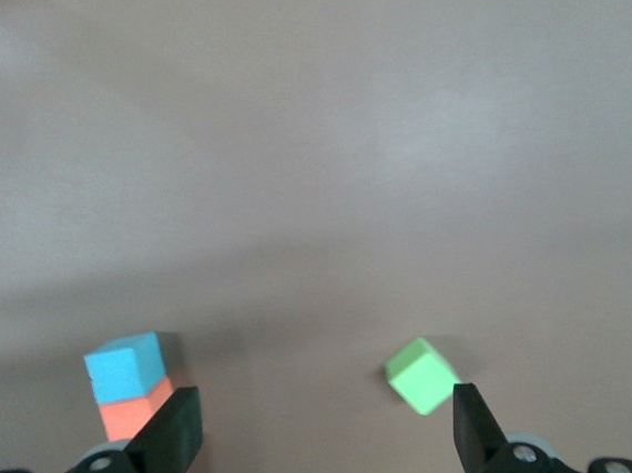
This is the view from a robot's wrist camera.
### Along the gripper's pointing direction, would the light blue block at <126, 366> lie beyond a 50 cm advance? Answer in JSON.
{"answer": false}

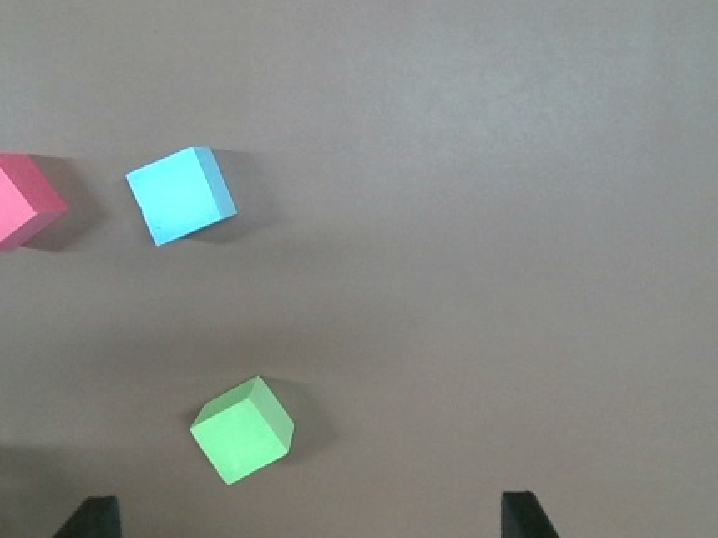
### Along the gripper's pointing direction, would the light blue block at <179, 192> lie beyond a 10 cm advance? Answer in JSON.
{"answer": true}

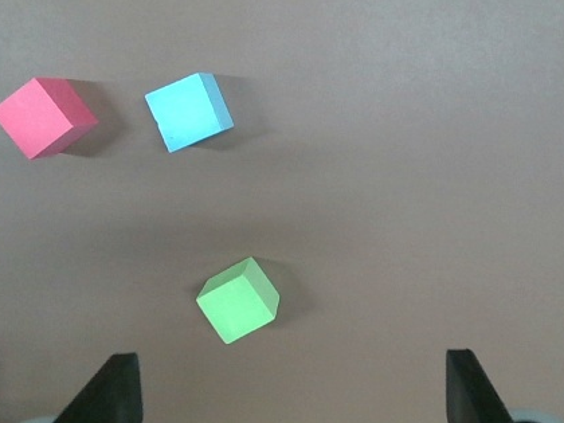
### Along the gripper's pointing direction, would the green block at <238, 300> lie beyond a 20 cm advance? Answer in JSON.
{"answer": true}

